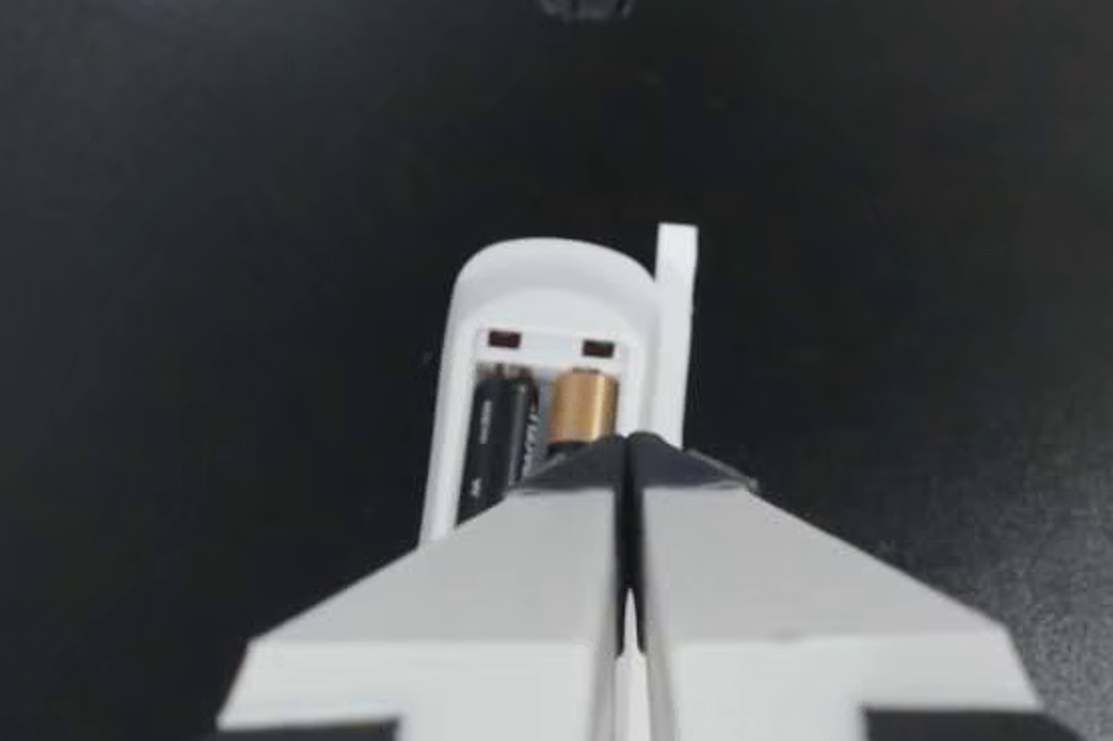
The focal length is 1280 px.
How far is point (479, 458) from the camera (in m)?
0.264
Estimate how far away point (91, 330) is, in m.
0.293
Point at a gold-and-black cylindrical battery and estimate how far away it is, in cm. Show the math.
Pixel: (585, 396)
Endpoints: (551, 412), (615, 416)
Apparent size = √((615 − 551)² + (416 − 412)²) = 64 px
Actual size ≈ 1.4 cm
Distance = focal length × actual size ÷ apparent size = 1280 × 1.4 ÷ 64 = 28.0 cm
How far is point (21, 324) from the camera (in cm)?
29.3
